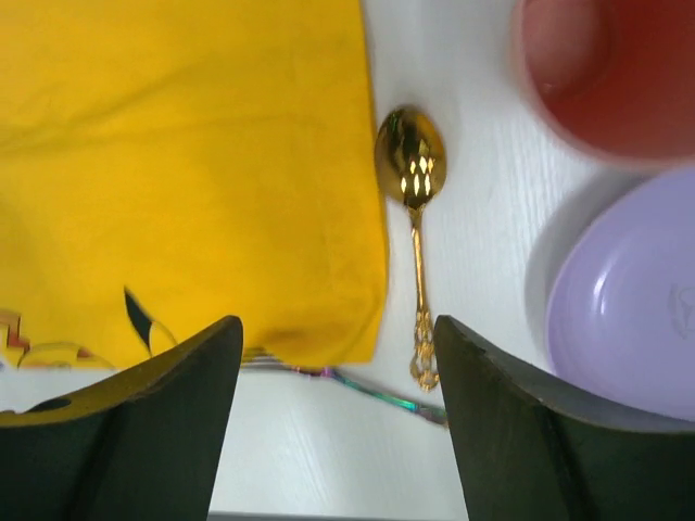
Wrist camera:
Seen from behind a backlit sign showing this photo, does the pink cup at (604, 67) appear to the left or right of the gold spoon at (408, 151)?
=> left
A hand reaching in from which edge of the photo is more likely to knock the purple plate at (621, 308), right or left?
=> right
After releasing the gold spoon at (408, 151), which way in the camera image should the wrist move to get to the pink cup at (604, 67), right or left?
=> right
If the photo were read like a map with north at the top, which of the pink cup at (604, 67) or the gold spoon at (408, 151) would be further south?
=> the gold spoon
